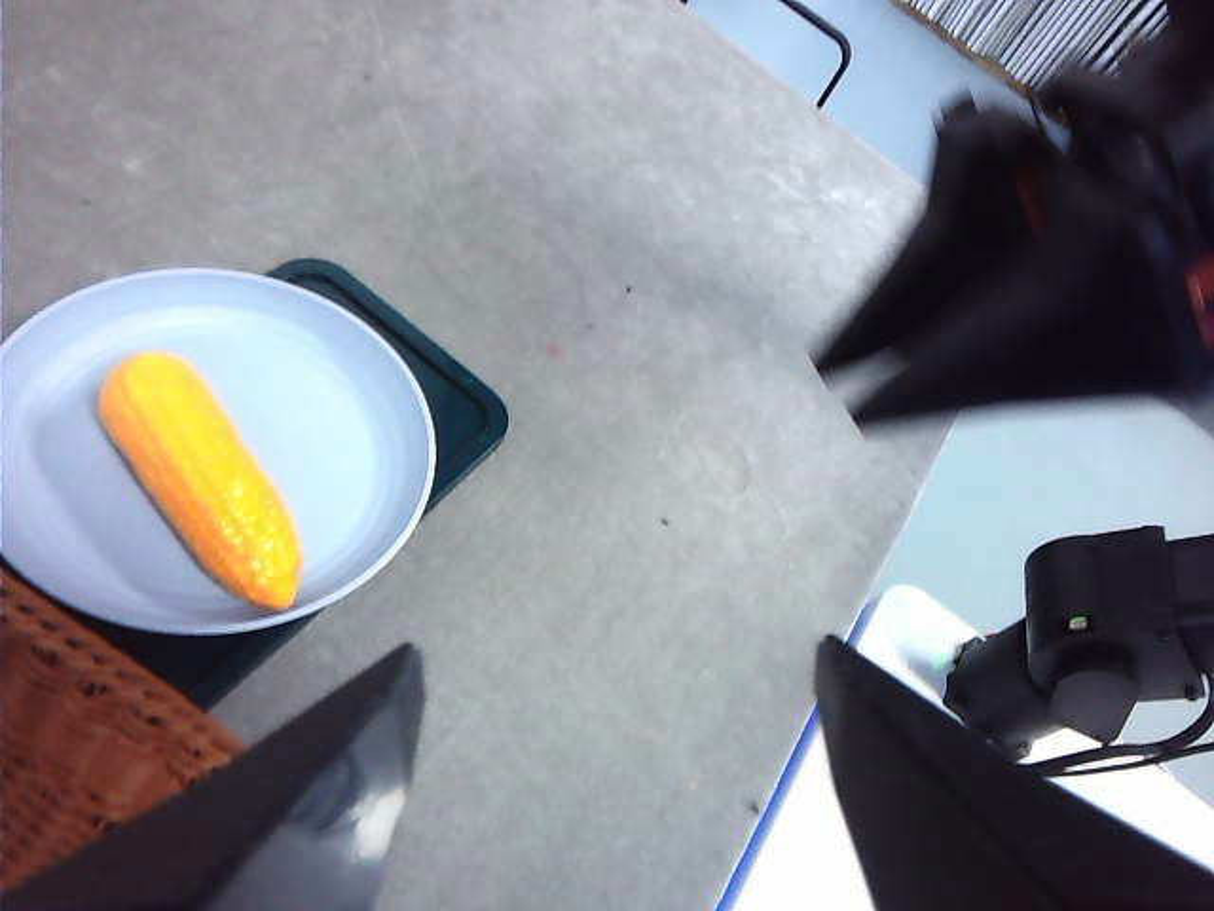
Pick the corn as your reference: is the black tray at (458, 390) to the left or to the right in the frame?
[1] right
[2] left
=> [1] right
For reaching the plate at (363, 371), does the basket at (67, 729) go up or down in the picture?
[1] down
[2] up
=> [2] up
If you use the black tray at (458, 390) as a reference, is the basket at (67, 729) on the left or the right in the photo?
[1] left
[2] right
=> [1] left
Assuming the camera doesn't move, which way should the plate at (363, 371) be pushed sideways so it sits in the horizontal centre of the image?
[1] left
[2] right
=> [2] right
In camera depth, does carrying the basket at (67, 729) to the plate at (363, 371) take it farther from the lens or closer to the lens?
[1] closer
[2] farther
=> [2] farther
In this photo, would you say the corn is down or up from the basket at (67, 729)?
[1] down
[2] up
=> [2] up
